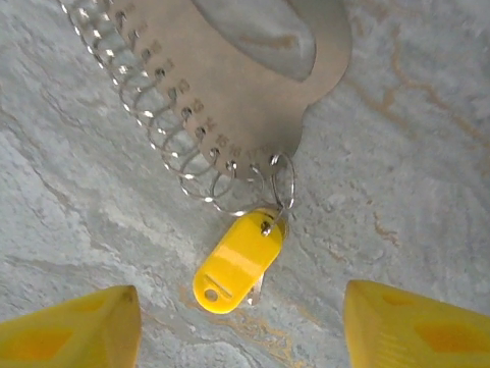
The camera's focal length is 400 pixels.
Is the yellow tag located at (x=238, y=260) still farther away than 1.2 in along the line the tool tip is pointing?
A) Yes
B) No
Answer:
A
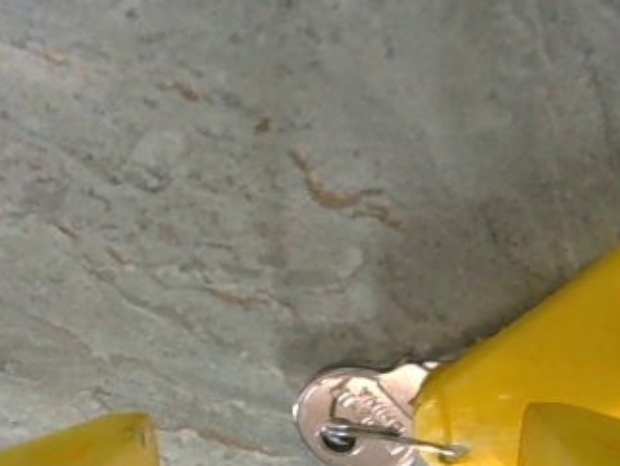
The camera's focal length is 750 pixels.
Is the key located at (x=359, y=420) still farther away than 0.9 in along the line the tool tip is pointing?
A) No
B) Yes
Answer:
A
